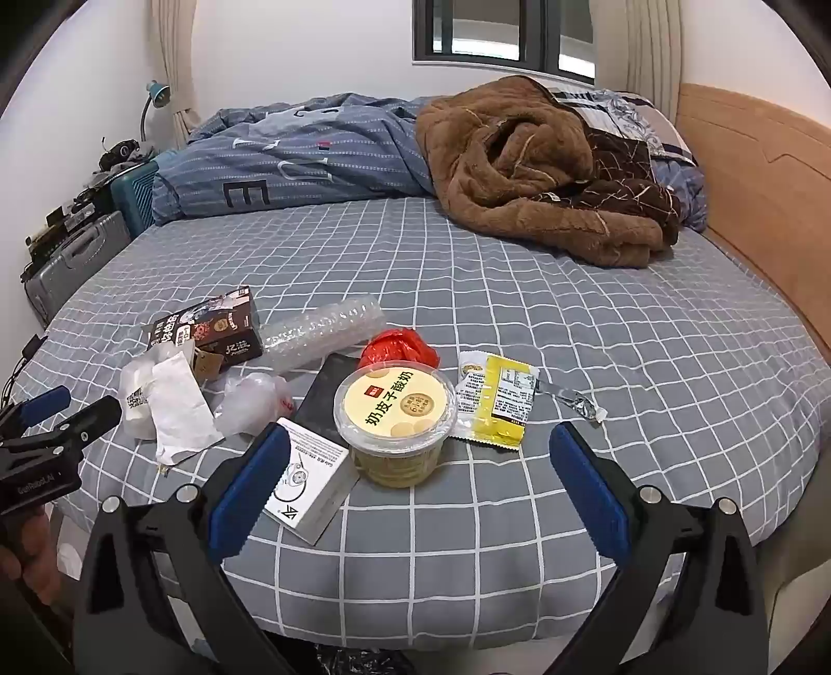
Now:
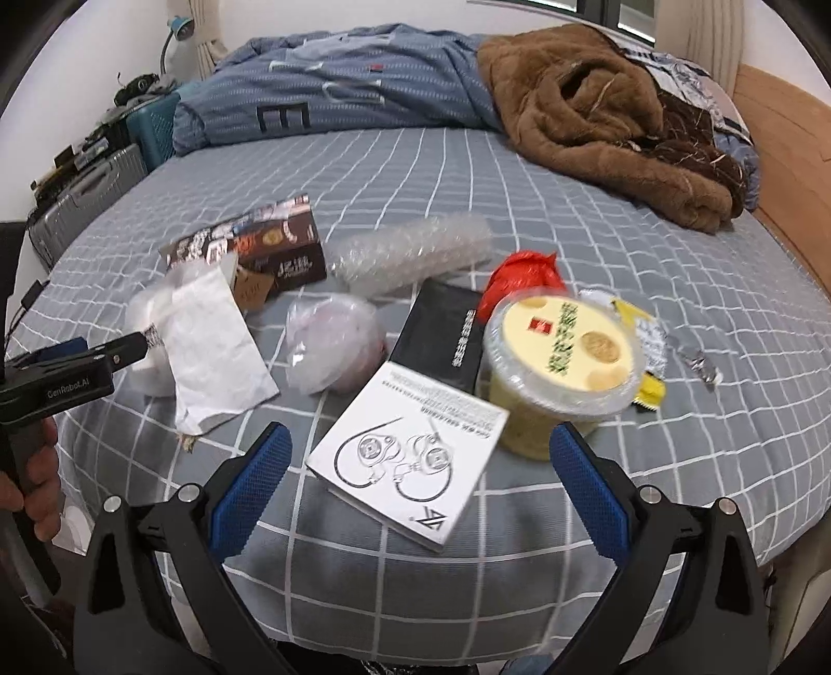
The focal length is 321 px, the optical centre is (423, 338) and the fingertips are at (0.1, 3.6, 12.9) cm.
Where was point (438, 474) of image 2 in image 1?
[298, 486]
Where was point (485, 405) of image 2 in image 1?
[335, 446]
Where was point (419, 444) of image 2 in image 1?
[291, 468]
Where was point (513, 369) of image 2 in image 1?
[341, 422]
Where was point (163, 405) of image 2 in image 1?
[148, 445]
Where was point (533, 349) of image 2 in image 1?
[360, 407]
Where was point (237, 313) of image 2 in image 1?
[194, 384]
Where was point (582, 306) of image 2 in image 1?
[420, 372]
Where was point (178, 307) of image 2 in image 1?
[156, 377]
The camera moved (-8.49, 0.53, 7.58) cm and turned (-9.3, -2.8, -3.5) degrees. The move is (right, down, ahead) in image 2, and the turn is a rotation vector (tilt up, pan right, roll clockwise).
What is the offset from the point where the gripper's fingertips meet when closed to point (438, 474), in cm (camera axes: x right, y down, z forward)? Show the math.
Same point in image 1: (298, 486)
Lens distortion: too large to triangulate
Depth ≈ 12.5 cm
Right of the camera ≈ 0.6 cm
Down from the camera ≈ 5.7 cm
From the fingertips = (right, down, depth) - fingertips = (0.6, 5.7, 12.5) - (0.1, 3.6, 12.9) = (0.5, 2.1, -0.4) cm
If I closed now, would that point be between the fingertips? no
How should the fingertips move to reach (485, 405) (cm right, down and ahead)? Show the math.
Same point in image 1: (335, 446)
Lens distortion: too large to triangulate
Depth ≈ 14.8 cm
Right of the camera = (x - centre x) × depth / focal length = (485 - 423) × 14.8 / 321 = 2.9 cm
Down from the camera = (y - centre y) × depth / focal length = (405 - 338) × 14.8 / 321 = 3.1 cm
From the fingertips = (right, down, depth) - fingertips = (2.9, 3.1, 14.8) - (0.1, 3.6, 12.9) = (2.8, -0.5, 1.9) cm
If I closed now, would that point be between the fingertips? no
